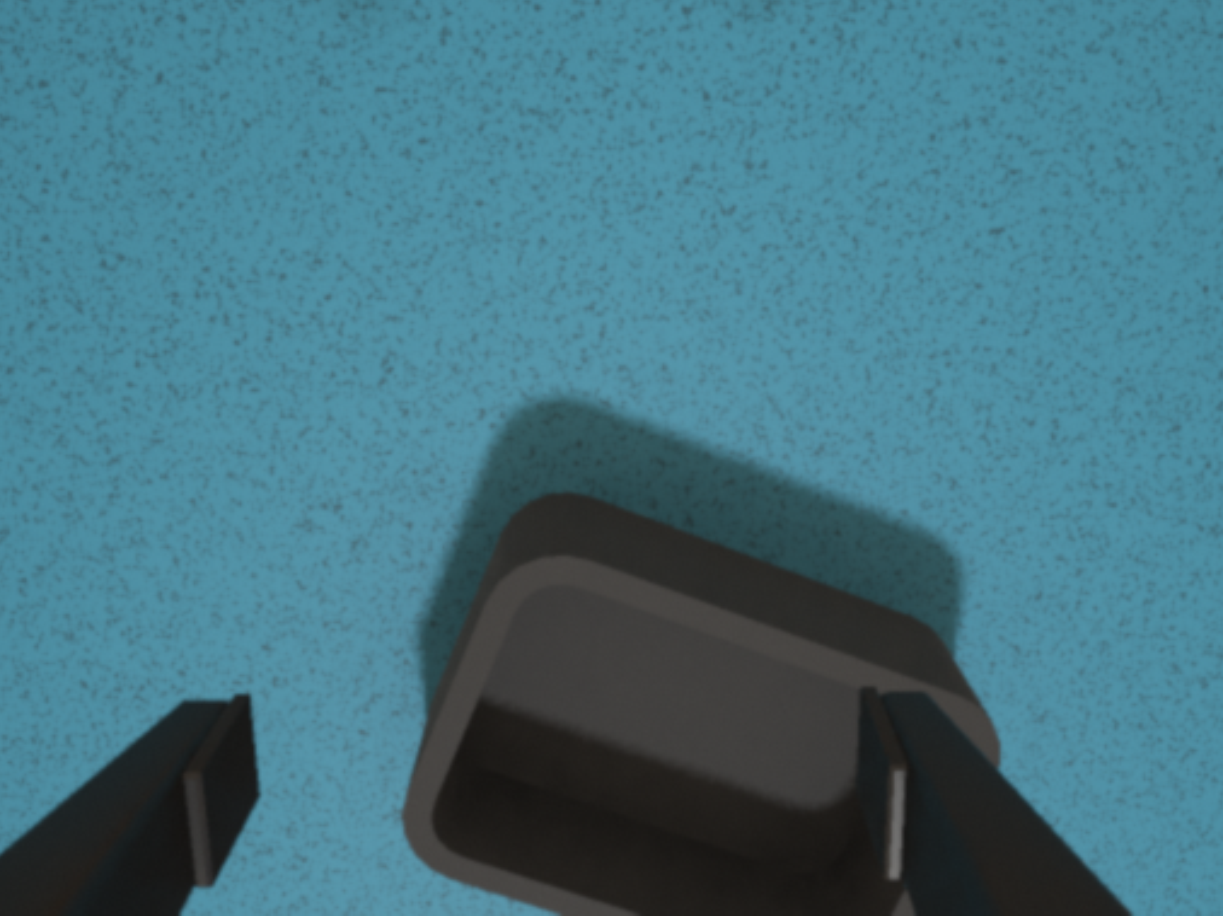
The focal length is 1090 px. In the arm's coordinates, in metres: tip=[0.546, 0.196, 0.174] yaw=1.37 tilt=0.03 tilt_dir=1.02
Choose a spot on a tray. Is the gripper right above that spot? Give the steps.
Tray: at (663, 726)
Going straight down, the gripper lands at: (579, 405)
Offset right in the picture ≈ 0.020 m
Offset up in the picture ≈ -0.088 m
Picture right, in the arm's axes = (cos(yaw), sin(yaw)) = (cos(1.37), sin(1.37)) = (0.199, 0.980)
Picture up, in the arm's axes = (-sin(yaw), cos(yaw)) = (-0.980, 0.199)
Move = offset right × picture right + offset up × picture up = 0.020 × (0.199, 0.980) + (-0.088) × (-0.980, 0.199) = (0.090, 0.002) m
New position = tip + move = (0.546, 0.196) + (0.090, 0.002) = (0.636, 0.198) m
Length of the move = √(0.090² + 0.002²) = 0.090 m
Lined up (within 0.02 m)? 0.090 ≥ 0.02, so no
